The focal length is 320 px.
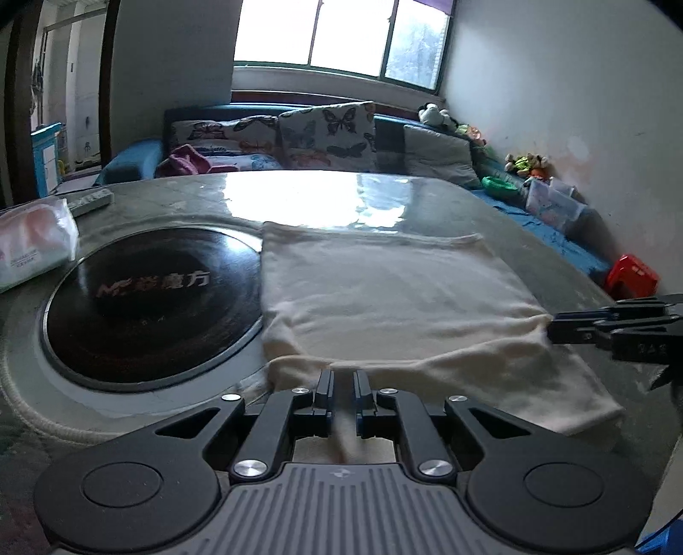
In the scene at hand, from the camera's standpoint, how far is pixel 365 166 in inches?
72.50

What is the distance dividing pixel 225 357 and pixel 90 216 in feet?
1.17

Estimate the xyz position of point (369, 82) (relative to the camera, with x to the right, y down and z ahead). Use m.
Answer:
(0.226, -1.924, 2.306)

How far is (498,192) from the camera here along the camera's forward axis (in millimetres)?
1874

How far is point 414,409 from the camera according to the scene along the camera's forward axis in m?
0.10

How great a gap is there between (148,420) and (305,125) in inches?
72.31

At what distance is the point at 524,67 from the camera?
168.9 cm

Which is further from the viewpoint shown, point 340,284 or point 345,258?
point 345,258

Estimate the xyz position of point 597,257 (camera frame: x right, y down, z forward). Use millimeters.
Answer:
(1534, -259, 1448)

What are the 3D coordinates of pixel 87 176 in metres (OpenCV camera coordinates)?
(-2.601, -1.260, 2.227)

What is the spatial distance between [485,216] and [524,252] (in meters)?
0.13

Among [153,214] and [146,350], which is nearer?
[146,350]

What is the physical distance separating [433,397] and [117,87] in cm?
213.4

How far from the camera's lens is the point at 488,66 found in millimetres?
2004

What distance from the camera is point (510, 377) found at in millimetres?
196

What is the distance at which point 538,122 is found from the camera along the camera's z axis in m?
1.77

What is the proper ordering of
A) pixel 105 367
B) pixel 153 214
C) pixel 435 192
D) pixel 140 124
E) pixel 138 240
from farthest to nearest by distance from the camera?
pixel 140 124
pixel 435 192
pixel 153 214
pixel 138 240
pixel 105 367

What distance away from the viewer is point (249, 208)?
40.3 cm

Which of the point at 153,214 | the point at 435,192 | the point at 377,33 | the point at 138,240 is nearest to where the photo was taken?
the point at 138,240

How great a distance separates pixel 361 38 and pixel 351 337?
301.7 centimetres

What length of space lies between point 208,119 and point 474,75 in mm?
2319

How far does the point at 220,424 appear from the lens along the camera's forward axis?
0.08 meters

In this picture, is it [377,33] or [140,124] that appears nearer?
[140,124]
